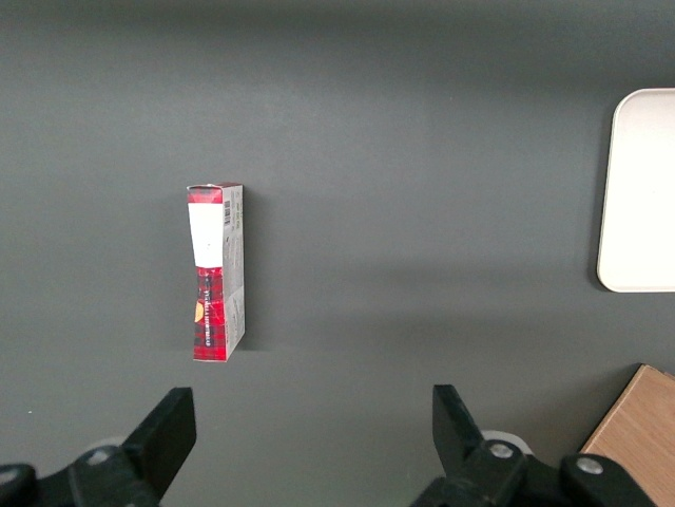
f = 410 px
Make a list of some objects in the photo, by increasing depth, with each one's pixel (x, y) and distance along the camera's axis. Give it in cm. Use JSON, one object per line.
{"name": "red and white box", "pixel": [215, 211], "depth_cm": 43.0}
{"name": "brown wooden block", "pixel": [638, 432], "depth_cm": 53.7}
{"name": "white tray", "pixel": [637, 251], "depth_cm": 54.5}

